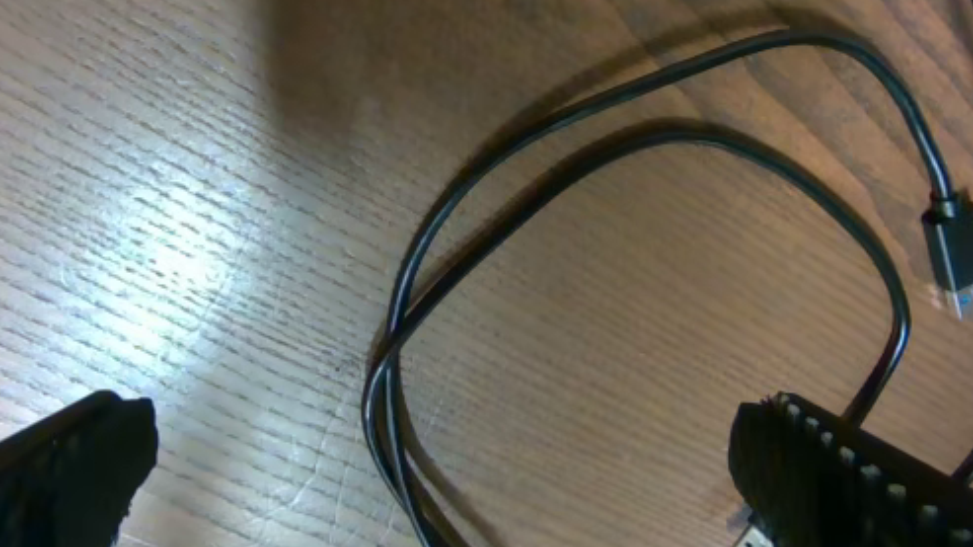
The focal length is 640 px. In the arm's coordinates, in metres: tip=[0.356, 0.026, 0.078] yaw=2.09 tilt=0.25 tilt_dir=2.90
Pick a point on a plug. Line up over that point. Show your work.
Plug: pixel (952, 220)
Going straight down, the gripper lands at: (388, 238)
Offset right in the image ≈ 0.177 m
Offset up in the image ≈ 0.000 m
Image right, in the arm's axes = (cos(yaw), sin(yaw)) = (cos(2.09), sin(2.09)) = (-0.496, 0.868)
Image up, in the arm's axes = (-sin(yaw), cos(yaw)) = (-0.868, -0.496)
Move = offset right × image right + offset up × image up = 0.177 × (-0.496, 0.868) + 0.000 × (-0.868, -0.496) = (-0.088, 0.154) m
Target = tip + move = (0.356, 0.026) + (-0.088, 0.154) = (0.268, 0.180) m
Distance to move = √((-0.088)² + 0.154²) = 0.177 m
Lined up before the move (within 0.02 m)? 0.177 ≥ 0.02, so no
